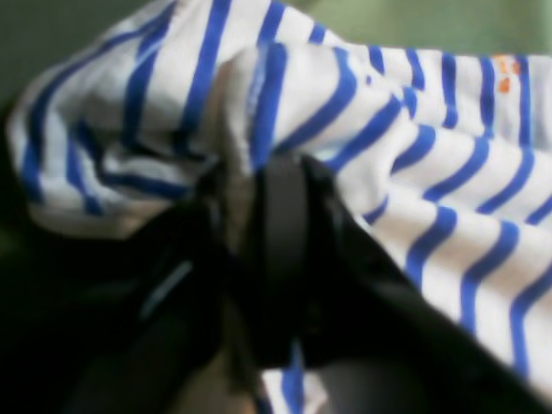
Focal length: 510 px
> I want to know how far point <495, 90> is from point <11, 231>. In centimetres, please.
Looks like 19.6 cm.
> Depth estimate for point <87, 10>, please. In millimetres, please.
Roughly 191 mm.
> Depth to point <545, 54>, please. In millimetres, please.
Point <545, 54> sits about 259 mm away.
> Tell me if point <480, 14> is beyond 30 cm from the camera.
No
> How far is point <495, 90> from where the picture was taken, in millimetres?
Approximately 218 mm.
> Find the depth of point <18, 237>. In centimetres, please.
The depth is 16.6 cm.
